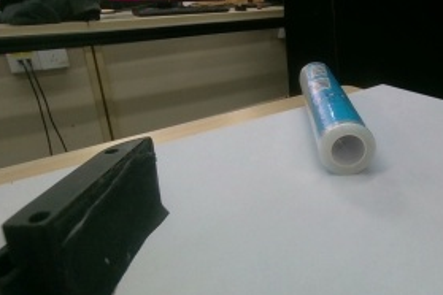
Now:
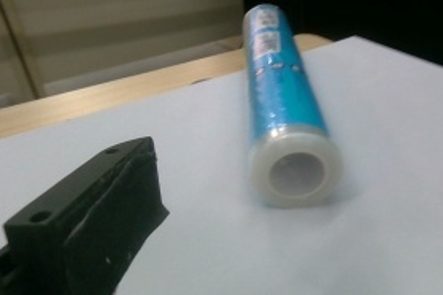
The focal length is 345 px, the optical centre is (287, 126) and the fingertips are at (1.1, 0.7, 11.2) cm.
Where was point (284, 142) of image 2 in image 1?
[339, 129]
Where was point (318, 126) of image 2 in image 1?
[359, 121]
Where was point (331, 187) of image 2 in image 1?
[368, 160]
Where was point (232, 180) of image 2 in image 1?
[305, 162]
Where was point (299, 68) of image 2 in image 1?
[345, 96]
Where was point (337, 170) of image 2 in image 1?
[372, 147]
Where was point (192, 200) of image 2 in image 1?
[281, 172]
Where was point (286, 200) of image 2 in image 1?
[341, 168]
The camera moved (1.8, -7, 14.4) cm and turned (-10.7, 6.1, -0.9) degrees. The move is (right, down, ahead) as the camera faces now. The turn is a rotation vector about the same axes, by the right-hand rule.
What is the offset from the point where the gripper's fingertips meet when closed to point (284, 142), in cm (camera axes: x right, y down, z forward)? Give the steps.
Same point in image 1: (339, 129)
Lens distortion: small
With the camera's turn undone = (339, 129) rotated by (10.7, -6.1, 0.9) degrees = (303, 65)
Disparity in y = 65 - 142 = -77 px
Pixels from centre = 65 - 126 = -61 px
Depth = (focal length × move down - pixels from centre × move ahead) / disparity = (345 × (-7) - (-61) × 14.4) / (-77) = (-2415 - (-878.4)) / (-77) = -1536.6 / (-77) = 20.0 cm
Right of the camera = (x - centre x) × depth / focal length = (284 - 287) × 20.0 / 345 = -0.2 cm
Down from the camera = (y - centre y) × depth / focal length = (142 - 126) × 20.0 / 345 = 0.9 cm
Offset = (right, down, depth) - fingertips = (-0.2, 0.9, 20.0) - (1.1, 0.7, 11.2) = (-1.3, 0.2, 8.8) cm
Between the fingers? no
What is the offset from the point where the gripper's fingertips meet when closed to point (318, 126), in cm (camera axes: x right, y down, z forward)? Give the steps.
Same point in image 1: (359, 121)
Lens distortion: small
With the camera's turn undone = (359, 121) rotated by (10.7, -6.1, 0.9) degrees = (323, 57)
Disparity in y = 57 - 126 = -69 px
Pixels from centre = 57 - 126 = -69 px
Depth = (focal length × move down - pixels from centre × move ahead) / disparity = (345 × (-7) - (-69) × 14.4) / (-69) = (-2415 - (-993.6)) / (-69) = -1421.4 / (-69) = 20.6 cm
Right of the camera = (x - centre x) × depth / focal length = (318 - 287) × 20.6 / 345 = 1.9 cm
Down from the camera = (y - centre y) × depth / focal length = (126 - 126) × 20.6 / 345 = 0.0 cm
Offset = (right, down, depth) - fingertips = (1.9, 0.0, 20.6) - (1.1, 0.7, 11.2) = (0.8, -0.7, 9.4) cm
Between the fingers? no
